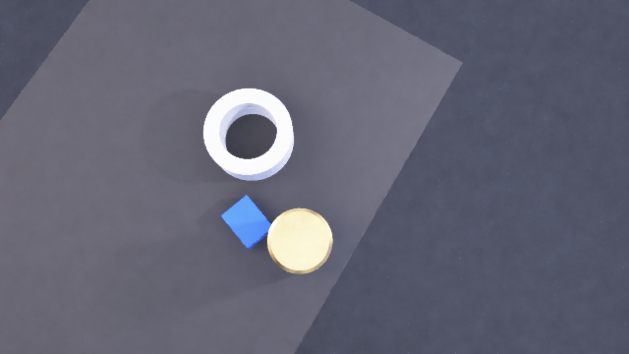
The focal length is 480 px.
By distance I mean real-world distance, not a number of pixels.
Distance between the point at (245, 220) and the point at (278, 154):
9.7cm
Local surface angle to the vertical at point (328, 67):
90 deg
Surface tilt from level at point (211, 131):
0 deg
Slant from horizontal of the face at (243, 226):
0 deg
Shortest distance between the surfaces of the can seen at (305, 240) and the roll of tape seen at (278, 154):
6.5cm
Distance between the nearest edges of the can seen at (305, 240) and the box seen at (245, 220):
0.5cm
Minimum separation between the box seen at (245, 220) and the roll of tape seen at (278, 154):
2.3cm
